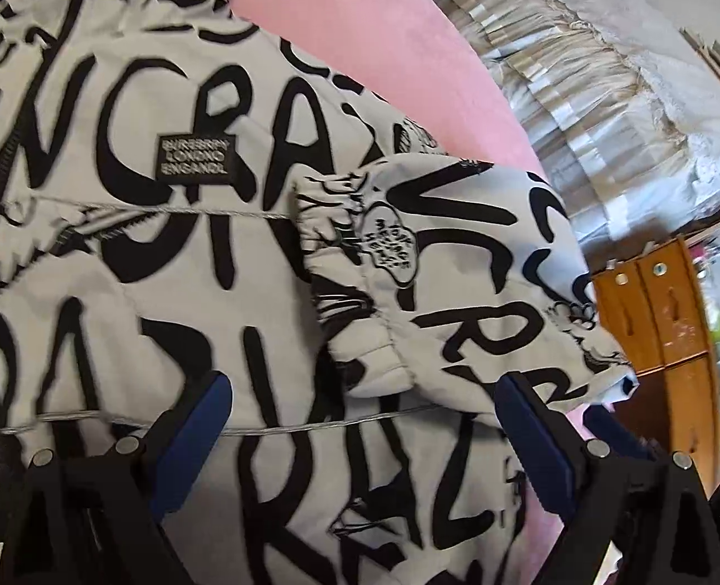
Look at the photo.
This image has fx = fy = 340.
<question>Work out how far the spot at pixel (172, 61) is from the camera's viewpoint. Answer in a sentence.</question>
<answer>The estimated depth of the spot at pixel (172, 61) from the camera is 143 millimeters.</answer>
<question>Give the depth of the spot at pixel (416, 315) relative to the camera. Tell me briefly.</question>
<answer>The spot at pixel (416, 315) sits 175 millimeters from the camera.</answer>
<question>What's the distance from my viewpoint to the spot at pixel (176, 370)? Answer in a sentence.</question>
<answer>Looking through the camera, the spot at pixel (176, 370) is about 117 millimeters away.</answer>
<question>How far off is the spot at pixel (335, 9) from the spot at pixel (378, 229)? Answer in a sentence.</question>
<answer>The estimated distance from the spot at pixel (335, 9) to the spot at pixel (378, 229) is 287 millimeters.</answer>
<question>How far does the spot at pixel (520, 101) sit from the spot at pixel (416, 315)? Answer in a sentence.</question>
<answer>The segment joining the spot at pixel (416, 315) and the spot at pixel (520, 101) has a length of 1059 millimeters.</answer>
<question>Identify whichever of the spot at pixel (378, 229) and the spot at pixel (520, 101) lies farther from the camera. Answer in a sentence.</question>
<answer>Comparing the spot at pixel (378, 229) with the spot at pixel (520, 101), the object at greater depth is the spot at pixel (520, 101).</answer>
